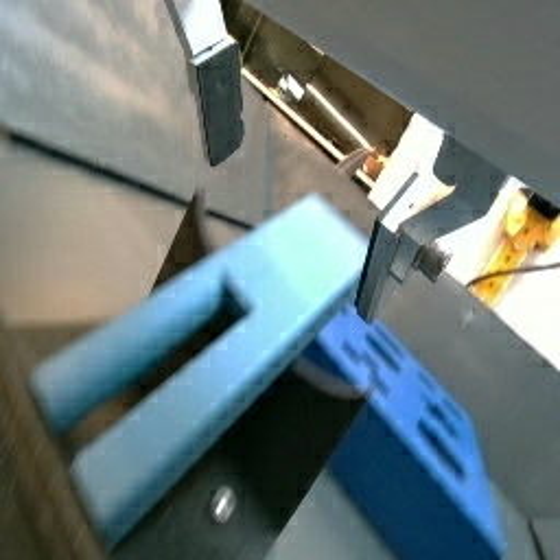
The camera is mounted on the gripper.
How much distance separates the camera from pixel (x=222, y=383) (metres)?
0.123
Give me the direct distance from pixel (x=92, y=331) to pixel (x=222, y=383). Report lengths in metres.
0.087
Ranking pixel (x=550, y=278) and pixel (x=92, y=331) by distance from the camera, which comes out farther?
pixel (x=550, y=278)
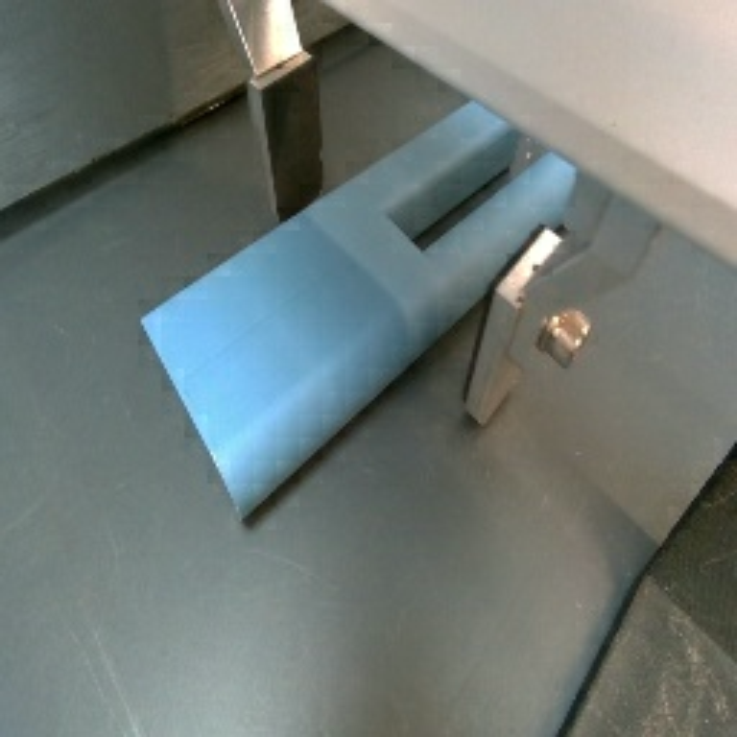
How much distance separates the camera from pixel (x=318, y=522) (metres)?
0.118
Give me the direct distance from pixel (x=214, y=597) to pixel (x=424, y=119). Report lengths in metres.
0.174
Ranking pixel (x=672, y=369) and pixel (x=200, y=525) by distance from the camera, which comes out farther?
pixel (x=672, y=369)
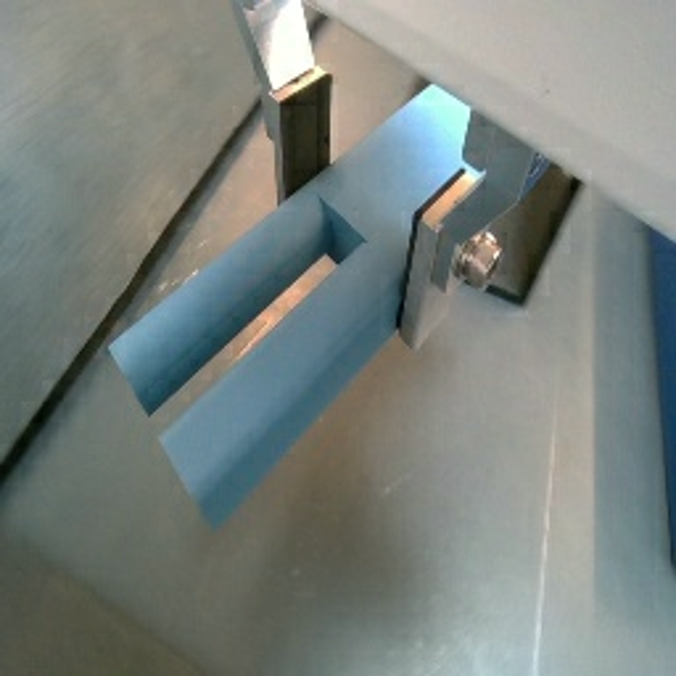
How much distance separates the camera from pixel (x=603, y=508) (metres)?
0.204
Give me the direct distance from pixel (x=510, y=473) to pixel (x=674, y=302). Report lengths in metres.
0.132
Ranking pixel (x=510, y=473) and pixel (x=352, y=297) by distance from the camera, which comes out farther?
pixel (x=510, y=473)
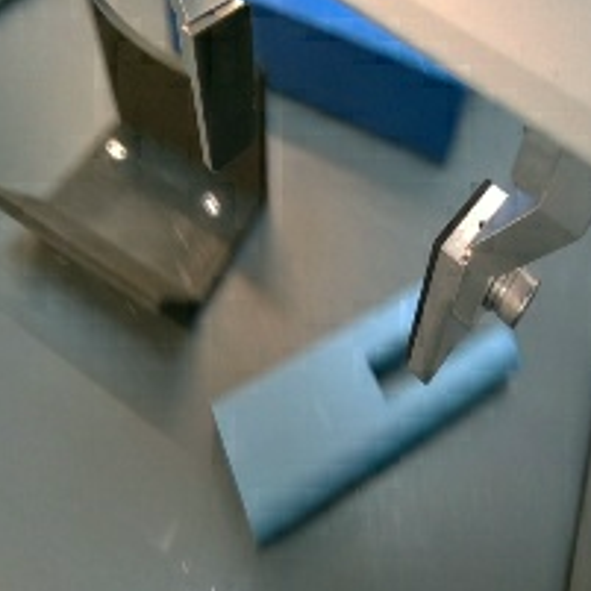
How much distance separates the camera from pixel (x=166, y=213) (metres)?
0.285
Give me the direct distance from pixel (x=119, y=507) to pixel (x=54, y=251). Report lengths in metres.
0.134
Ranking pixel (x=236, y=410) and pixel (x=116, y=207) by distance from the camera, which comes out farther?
pixel (x=116, y=207)
